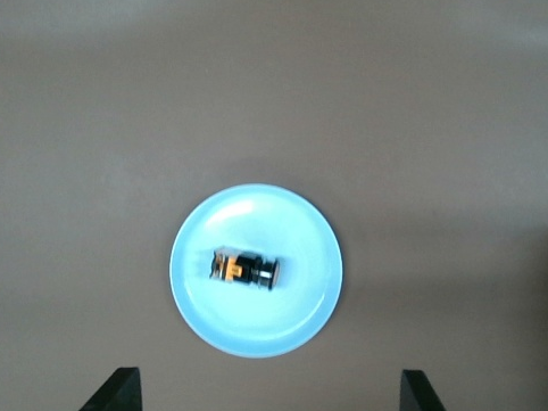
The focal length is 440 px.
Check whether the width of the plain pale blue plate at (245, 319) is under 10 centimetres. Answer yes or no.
No.
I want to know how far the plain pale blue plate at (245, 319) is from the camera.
0.490 metres.
